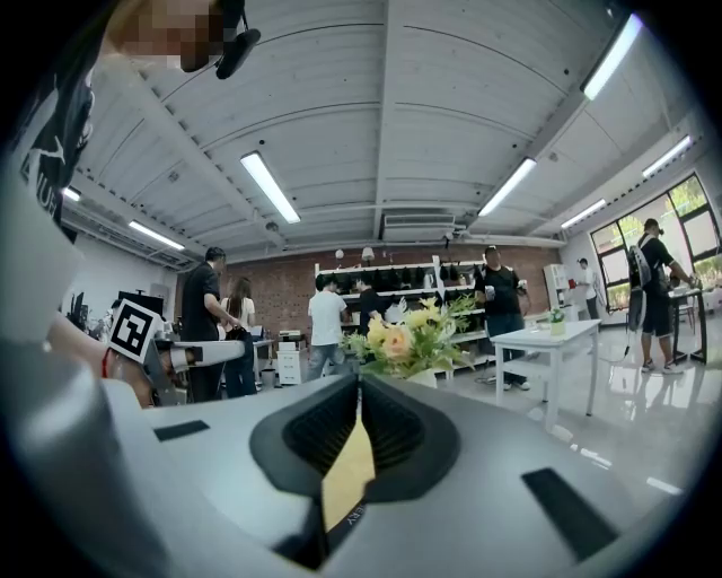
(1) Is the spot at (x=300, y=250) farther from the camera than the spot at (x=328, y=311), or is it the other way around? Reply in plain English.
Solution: I think the spot at (x=300, y=250).
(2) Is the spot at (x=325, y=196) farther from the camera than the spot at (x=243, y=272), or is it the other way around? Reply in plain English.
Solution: I think the spot at (x=243, y=272).
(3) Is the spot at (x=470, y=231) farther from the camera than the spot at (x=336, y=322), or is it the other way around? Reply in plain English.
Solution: I think the spot at (x=470, y=231).
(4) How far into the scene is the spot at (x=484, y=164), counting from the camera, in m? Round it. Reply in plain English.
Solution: I'd estimate 1.8 m.
